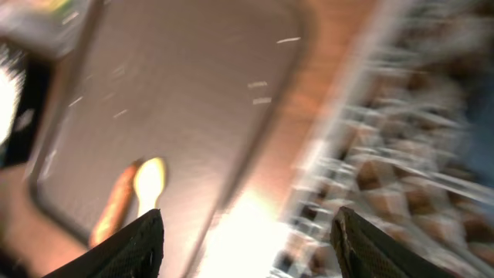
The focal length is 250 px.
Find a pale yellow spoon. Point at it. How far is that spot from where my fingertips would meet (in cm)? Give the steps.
Where the fingertips would meet: pixel (244, 230), depth ~ 9.5 cm
Pale yellow spoon: pixel (150, 178), depth ~ 33.1 cm
Forward = object depth - fingertip depth = 33.1 - 9.5 = 23.6 cm
Right of the fingertips ~ -12.5 cm
Down from the fingertips ~ 1.9 cm
Straight-line distance = sqrt(forward**2 + right**2 + down**2) = sqrt(23.6**2 + (-12.5)**2 + 1.9**2) = 26.8 cm
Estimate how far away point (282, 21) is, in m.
0.289
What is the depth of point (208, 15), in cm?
31.2
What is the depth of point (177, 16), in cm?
32.3
